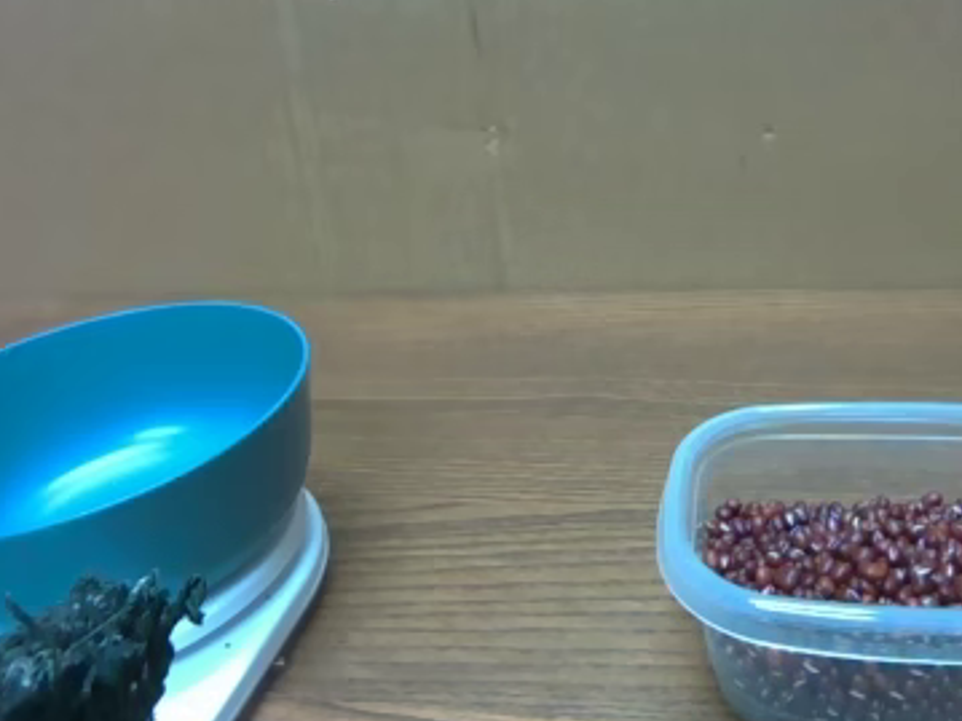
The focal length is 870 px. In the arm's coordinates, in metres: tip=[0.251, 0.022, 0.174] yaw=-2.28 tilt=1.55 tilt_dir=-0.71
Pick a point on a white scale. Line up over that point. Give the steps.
White scale: at (226, 647)
Where the gripper would land: below the picture
Offset right in the picture ≈ -0.151 m
Offset up in the picture ≈ 0.163 m
Picture right, in the arm's axes = (cos(yaw), sin(yaw)) = (cos(-2.28), sin(-2.28)) = (-0.651, -0.759)
Picture up, in the arm's axes = (-sin(yaw), cos(yaw)) = (0.759, -0.651)
Move = offset right × picture right + offset up × picture up = -0.151 × (-0.651, -0.759) + 0.163 × (0.759, -0.651) = (0.222, 0.008) m
Target = tip + move = (0.251, 0.022) + (0.222, 0.008) = (0.473, 0.030) m
Distance to move = √(0.222² + 0.008²) = 0.222 m
Lined up already (within 0.02 m)? 0.222 ≥ 0.02, so no
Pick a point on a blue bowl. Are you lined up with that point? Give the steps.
Blue bowl: at (97, 454)
Where the gripper would land: below the picture
Offset right in the picture ≈ -0.243 m
Offset up in the picture ≈ 0.257 m
Picture right, in the arm's axes = (cos(yaw), sin(yaw)) = (cos(-2.28), sin(-2.28)) = (-0.651, -0.759)
Picture up, in the arm's axes = (-sin(yaw), cos(yaw)) = (0.759, -0.651)
Move = offset right × picture right + offset up × picture up = -0.243 × (-0.651, -0.759) + 0.257 × (0.759, -0.651) = (0.353, 0.017) m
Target = tip + move = (0.251, 0.022) + (0.353, 0.017) = (0.604, 0.039) m
Distance to move = √(0.353² + 0.017²) = 0.353 m
Lined up (within 0.02 m)? 0.353 ≥ 0.02, so no
